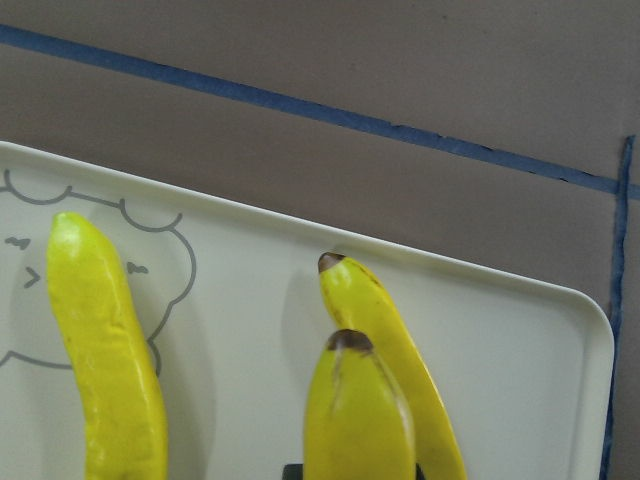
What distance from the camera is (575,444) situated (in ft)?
0.915

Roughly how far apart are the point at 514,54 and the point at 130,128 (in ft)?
0.790

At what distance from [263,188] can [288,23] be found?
0.325ft

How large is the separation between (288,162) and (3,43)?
6.17 inches

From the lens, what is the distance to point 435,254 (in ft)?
0.871

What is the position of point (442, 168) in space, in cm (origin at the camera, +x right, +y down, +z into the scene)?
(7.4, -4.5, 28.2)

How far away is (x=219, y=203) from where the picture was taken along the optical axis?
244 mm

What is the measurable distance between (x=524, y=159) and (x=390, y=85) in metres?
0.098

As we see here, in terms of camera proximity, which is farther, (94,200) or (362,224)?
(362,224)

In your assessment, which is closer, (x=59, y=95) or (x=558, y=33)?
(x=59, y=95)

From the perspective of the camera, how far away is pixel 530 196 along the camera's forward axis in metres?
0.294

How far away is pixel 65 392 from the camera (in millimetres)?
225

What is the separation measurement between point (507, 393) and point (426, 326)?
0.064 metres

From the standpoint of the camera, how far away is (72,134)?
0.782 feet

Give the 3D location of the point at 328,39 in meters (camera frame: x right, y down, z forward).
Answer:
(0.005, -0.120, 0.274)

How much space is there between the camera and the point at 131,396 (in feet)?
0.663

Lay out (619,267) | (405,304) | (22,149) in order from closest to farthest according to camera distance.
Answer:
(22,149), (405,304), (619,267)

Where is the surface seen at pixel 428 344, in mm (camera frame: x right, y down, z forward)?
(62, 59, 268)

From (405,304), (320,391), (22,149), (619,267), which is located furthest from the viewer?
(619,267)

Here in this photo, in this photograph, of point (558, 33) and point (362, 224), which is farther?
point (558, 33)

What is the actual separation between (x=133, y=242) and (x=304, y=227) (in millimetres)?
89

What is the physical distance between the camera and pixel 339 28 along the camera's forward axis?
0.907 feet

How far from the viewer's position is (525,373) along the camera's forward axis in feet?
0.913
